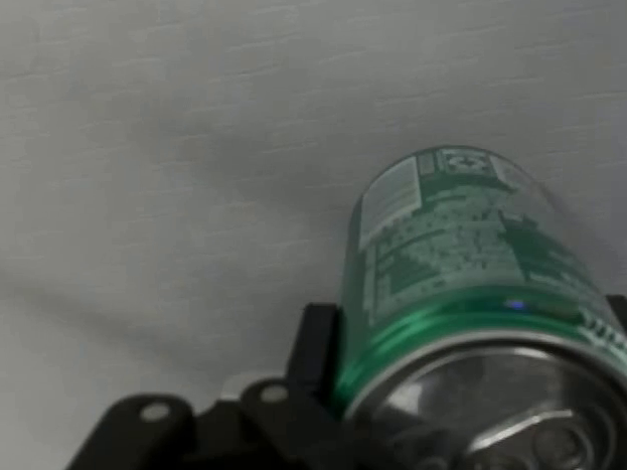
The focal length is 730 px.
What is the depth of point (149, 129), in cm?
22.2
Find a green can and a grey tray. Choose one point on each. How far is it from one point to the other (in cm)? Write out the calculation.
Green can: at (497, 383), depth: about 12.7 cm
Grey tray: at (45, 132), depth: about 22.3 cm
Offset in the image plane: about 13.0 cm
Depth offset = 22.3 - 12.7 = 9.6 cm
Straight-line distance = sqrt(offset in the image plane^2 + depth offset^2) = sqrt(13.0^2 + 9.6^2) = 16.2 cm
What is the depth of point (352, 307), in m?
0.15
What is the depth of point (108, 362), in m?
0.27
